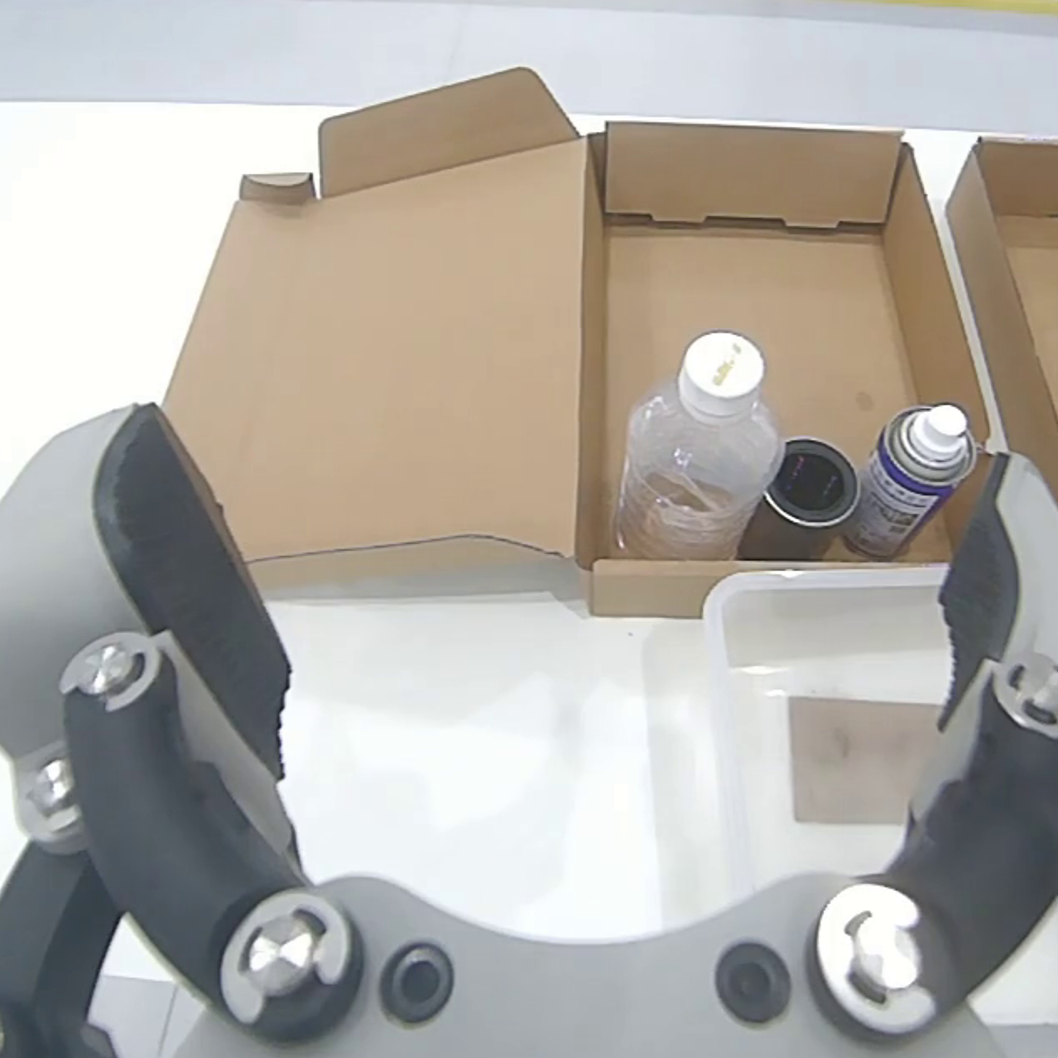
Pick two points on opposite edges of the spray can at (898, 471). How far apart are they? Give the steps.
True span ≈ 4.1 cm
Endpoints: (873, 450), (939, 506)
Apparent span = √((939 − 873)² + (506 − 450)²) = 87 px
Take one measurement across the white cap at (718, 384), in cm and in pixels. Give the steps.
True span ≈ 3.4 cm
Endpoints: (709, 421), (731, 333)
Apparent span = √((731 − 709)² + (421 − 333)²) = 91 px
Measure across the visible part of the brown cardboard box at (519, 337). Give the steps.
True span ≈ 49.5 cm
Endpoints: (197, 311), (974, 376)
Apparent span = √((974 − 197)² + (376 − 311)²) = 780 px
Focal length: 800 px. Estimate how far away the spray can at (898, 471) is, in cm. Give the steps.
Depth = focal length × true span / apparent span = 800 × 4.1 / 87 = 37.7 cm
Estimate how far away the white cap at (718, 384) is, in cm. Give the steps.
Depth = focal length × true span / apparent span = 800 × 3.4 / 91 = 29.9 cm
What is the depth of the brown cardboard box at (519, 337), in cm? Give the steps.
Depth = focal length × true span / apparent span = 800 × 49.5 / 780 = 50.8 cm
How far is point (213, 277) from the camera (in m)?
0.556
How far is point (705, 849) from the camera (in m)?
0.373
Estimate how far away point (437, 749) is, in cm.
39.7
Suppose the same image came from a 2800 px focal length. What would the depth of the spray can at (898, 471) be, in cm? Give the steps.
Depth = focal length × true span / apparent span = 2800 × 4.1 / 87 = 132.0 cm
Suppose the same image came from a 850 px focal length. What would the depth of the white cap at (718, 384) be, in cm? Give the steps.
Depth = focal length × true span / apparent span = 850 × 3.4 / 91 = 31.8 cm
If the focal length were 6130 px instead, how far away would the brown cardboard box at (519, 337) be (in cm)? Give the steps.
Depth = focal length × true span / apparent span = 6130 × 49.5 / 780 = 389.0 cm
